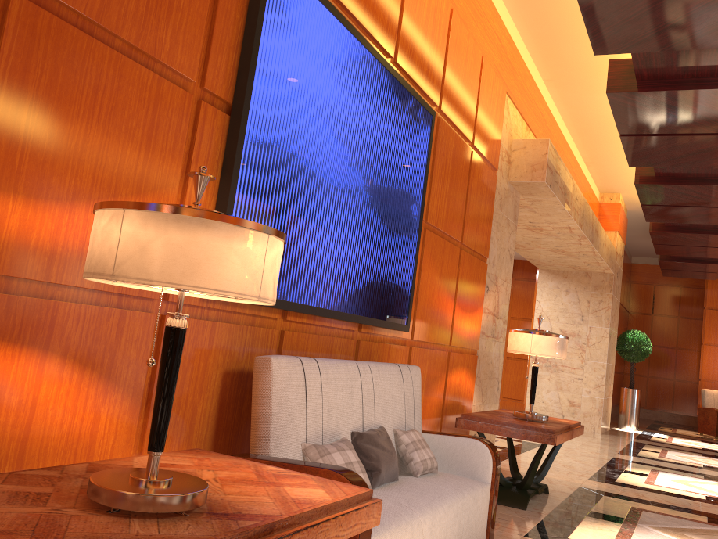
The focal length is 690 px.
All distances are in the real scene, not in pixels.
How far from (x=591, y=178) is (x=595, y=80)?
4075mm

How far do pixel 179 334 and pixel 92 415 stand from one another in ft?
2.53

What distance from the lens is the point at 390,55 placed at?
3.99 m

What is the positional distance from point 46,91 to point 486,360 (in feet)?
16.7

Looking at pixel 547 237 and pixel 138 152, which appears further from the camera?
pixel 547 237

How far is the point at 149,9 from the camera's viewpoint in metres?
2.29

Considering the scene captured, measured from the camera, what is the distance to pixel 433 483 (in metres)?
3.41

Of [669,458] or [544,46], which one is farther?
[669,458]

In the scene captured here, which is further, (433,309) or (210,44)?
(433,309)

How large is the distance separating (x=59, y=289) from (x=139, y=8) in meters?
0.94

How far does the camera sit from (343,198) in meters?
3.49

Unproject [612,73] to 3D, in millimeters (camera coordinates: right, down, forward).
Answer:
(2072, -1596, 5581)

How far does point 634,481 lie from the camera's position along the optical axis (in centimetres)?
700

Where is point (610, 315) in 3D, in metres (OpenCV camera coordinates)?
(4.33, 0.79, 11.91)

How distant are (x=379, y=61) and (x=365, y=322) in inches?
56.1

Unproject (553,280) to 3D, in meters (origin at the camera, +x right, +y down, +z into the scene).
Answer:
(3.49, 0.20, 12.41)

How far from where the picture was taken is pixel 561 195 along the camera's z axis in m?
7.24

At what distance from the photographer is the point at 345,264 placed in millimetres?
3560

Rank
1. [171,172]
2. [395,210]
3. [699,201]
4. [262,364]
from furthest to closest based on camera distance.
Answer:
[699,201], [395,210], [262,364], [171,172]

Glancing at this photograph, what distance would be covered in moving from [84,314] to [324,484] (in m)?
0.90

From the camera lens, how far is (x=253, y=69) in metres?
2.72

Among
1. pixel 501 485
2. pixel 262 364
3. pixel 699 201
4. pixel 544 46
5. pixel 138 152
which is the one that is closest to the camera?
pixel 138 152

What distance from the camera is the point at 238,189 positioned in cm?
271
